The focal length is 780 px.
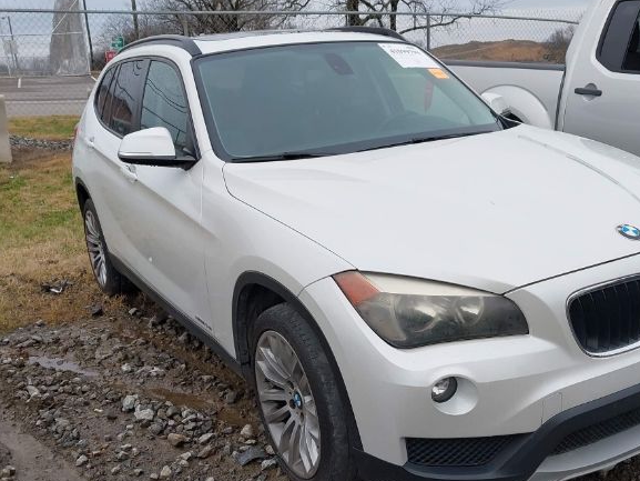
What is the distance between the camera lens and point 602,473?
3.09m

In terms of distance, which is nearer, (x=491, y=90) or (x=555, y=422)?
(x=555, y=422)

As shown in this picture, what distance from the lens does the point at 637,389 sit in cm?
259

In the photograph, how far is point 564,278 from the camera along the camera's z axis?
2525 millimetres

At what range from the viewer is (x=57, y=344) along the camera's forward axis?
16.5ft

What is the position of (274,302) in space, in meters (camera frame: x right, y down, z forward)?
(-0.18, 0.25, 3.17)

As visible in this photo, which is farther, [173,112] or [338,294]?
[173,112]

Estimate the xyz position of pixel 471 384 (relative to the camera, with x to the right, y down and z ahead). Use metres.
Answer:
(0.48, 0.46, 2.45)

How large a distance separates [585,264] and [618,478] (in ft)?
3.46

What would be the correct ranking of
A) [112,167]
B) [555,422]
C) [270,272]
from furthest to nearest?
[112,167] → [270,272] → [555,422]

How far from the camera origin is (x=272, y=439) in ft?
10.8

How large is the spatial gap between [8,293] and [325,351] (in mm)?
3905

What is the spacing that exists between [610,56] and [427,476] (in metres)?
4.45

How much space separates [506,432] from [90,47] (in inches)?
746

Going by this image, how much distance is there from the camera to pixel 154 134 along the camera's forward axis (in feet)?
12.1

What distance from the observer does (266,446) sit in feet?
11.7

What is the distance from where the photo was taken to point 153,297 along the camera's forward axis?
458cm

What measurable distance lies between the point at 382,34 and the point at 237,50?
1.00 meters

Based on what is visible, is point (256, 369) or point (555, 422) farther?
point (256, 369)

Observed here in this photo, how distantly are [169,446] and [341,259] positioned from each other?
5.01ft

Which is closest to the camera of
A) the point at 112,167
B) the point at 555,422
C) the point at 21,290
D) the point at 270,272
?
the point at 555,422

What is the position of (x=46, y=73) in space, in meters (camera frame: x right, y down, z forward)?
(-7.56, -4.60, 22.53)

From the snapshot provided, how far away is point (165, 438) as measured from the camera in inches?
147
